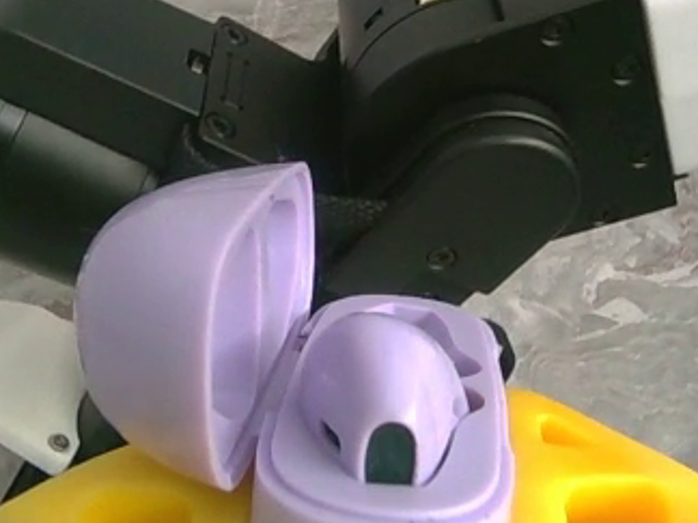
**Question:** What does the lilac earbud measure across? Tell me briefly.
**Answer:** Roughly 13mm.

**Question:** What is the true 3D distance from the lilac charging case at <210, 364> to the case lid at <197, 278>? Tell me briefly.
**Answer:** Estimated: 6mm.

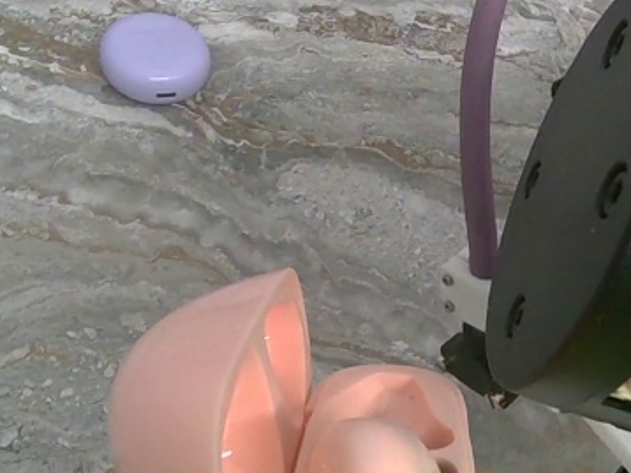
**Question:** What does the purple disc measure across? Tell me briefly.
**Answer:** Roughly 47mm.

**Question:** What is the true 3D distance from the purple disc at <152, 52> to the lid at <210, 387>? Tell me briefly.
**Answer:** Estimated: 282mm.

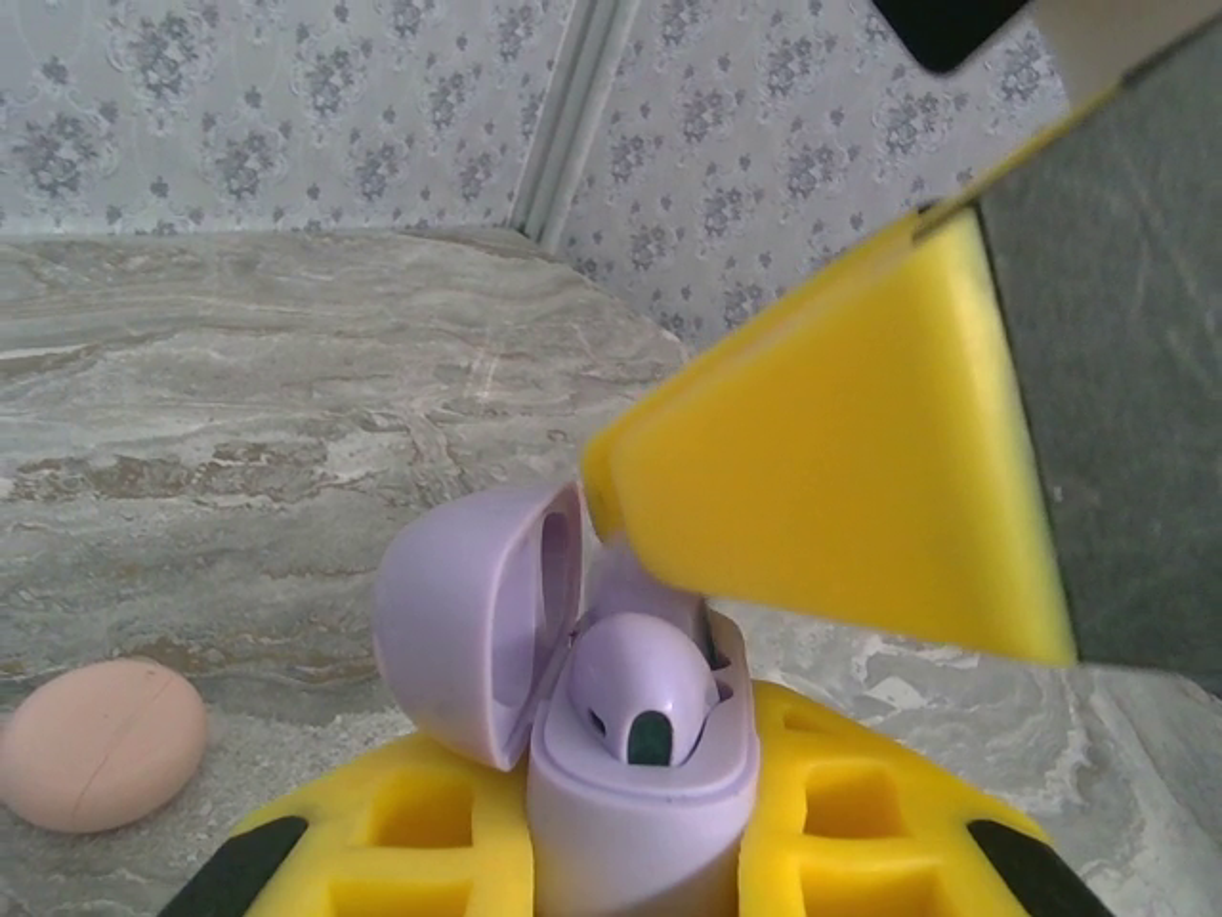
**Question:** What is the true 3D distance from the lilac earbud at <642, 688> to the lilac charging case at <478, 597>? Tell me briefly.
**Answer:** Estimated: 15mm.

